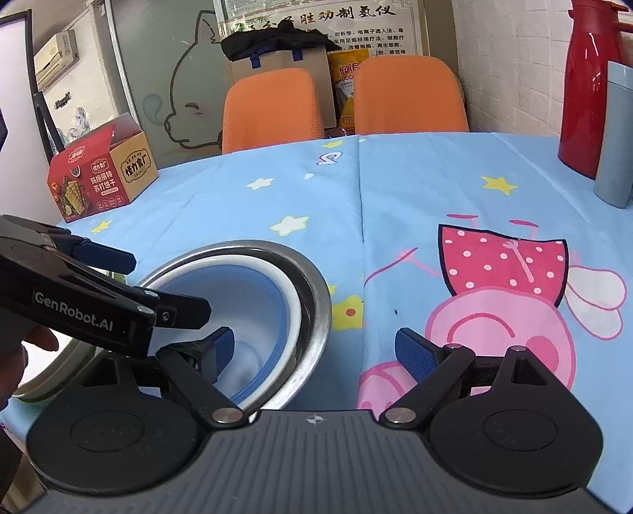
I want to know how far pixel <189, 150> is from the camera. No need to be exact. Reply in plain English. Pixel <189, 150> sits about 157 cm away.
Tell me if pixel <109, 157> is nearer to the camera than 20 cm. no
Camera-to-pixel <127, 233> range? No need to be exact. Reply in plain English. About 36 cm.
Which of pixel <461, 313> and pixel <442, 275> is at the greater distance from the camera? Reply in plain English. Pixel <442, 275>.
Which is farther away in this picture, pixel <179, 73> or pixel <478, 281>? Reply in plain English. Pixel <179, 73> is the farther one.
